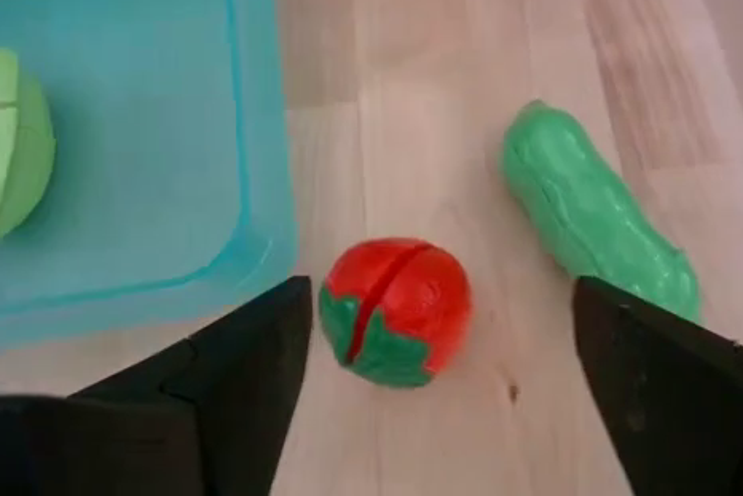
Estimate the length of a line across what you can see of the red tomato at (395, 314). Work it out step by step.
True size ≈ 4.1 cm
Edge pixels: (395, 238), (395, 386)
Size in pixels = 386 − 238 = 148 px
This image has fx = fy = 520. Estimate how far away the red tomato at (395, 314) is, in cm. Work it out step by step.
Distance = focal length × true size ÷ size in pixels = 520 × 4.1 ÷ 148 = 14.4 cm
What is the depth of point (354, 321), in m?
0.140
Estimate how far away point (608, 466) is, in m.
0.148
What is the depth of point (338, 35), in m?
0.216
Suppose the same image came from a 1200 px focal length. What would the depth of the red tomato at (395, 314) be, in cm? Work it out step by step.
Distance = focal length × true size ÷ size in pixels = 1200 × 4.1 ÷ 148 = 33.2 cm
